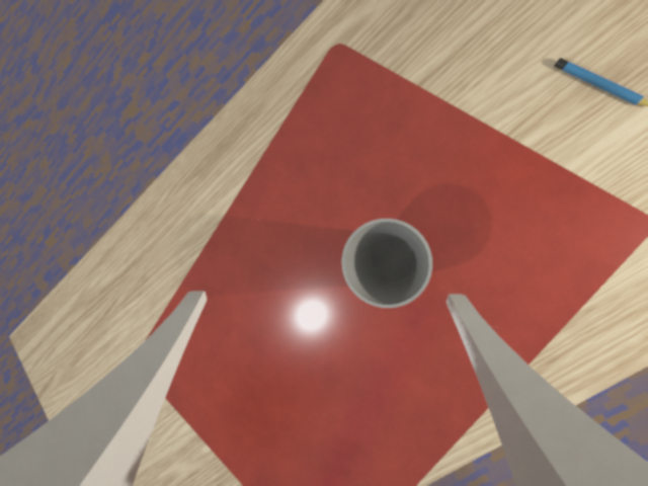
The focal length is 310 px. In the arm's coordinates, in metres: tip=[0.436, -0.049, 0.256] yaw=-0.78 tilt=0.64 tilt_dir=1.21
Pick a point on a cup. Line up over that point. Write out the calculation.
Cup: at (387, 263)
Going straight down, the gripper lands at: (391, 261)
Offset right in the picture ≈ -0.006 m
Offset up in the picture ≈ -0.003 m
Picture right, in the arm's axes = (cos(yaw), sin(yaw)) = (cos(-0.78), sin(-0.78)) = (0.711, -0.703)
Picture up, in the arm's axes = (-sin(yaw), cos(yaw)) = (0.703, 0.711)
Move = offset right × picture right + offset up × picture up = -0.006 × (0.711, -0.703) + (-0.003) × (0.703, 0.711) = (-0.006, 0.002) m
Target = tip + move = (0.436, -0.049) + (-0.006, 0.002) = (0.430, -0.047) m
Length of the move = √((-0.006)² + 0.002²) = 0.006 m
Lined up before the move (within 0.02 m)? 0.006 < 0.02, so yes
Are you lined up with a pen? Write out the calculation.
Pen: at (600, 82)
Going straight down, the gripper lands at: (391, 261)
Offset right in the picture ≈ 0.220 m
Offset up in the picture ≈ 0.200 m
Picture right, in the arm's axes = (cos(yaw), sin(yaw)) = (cos(-0.78), sin(-0.78)) = (0.711, -0.703)
Picture up, in the arm's axes = (-sin(yaw), cos(yaw)) = (0.703, 0.711)
Move = offset right × picture right + offset up × picture up = 0.220 × (0.711, -0.703) + 0.200 × (0.703, 0.711) = (0.297, -0.012) m
Target = tip + move = (0.436, -0.049) + (0.297, -0.012) = (0.733, -0.061) m
Length of the move = √(0.297² + (-0.012)²) = 0.297 m
Lined up (within 0.02 m)? 0.297 ≥ 0.02, so no
